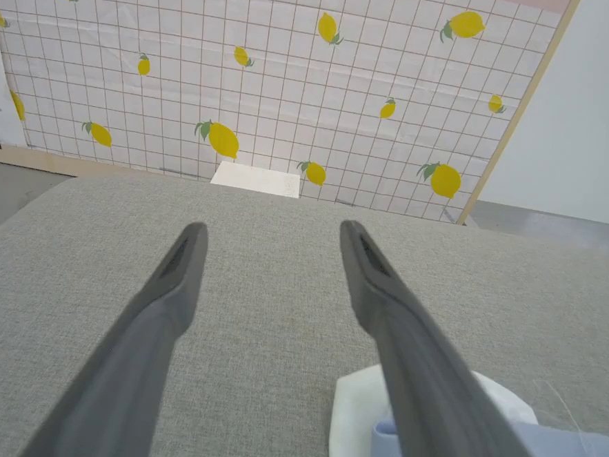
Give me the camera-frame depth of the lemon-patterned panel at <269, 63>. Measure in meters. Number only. 0.750
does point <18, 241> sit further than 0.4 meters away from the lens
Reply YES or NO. NO.
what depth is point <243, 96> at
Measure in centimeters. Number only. 79.6
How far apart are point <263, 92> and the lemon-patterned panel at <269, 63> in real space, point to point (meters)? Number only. 0.069
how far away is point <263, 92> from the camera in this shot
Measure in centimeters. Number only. 79.0
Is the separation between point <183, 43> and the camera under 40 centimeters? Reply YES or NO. NO.
